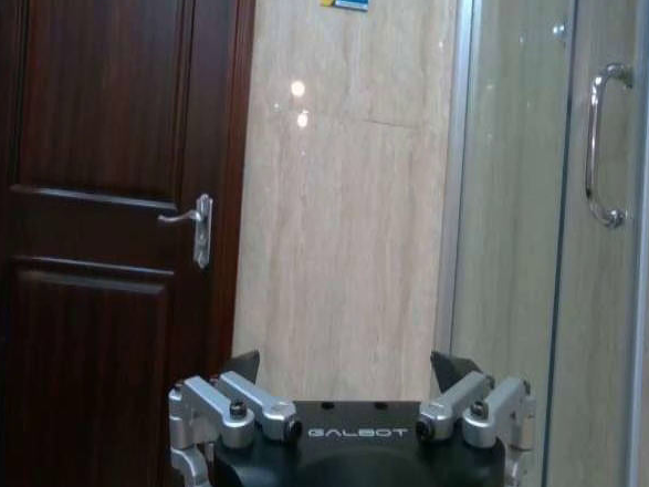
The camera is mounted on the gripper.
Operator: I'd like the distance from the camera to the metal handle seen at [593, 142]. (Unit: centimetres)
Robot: 49.6
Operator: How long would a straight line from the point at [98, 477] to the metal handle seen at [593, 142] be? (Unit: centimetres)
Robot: 128.7
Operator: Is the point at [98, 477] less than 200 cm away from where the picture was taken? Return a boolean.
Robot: True
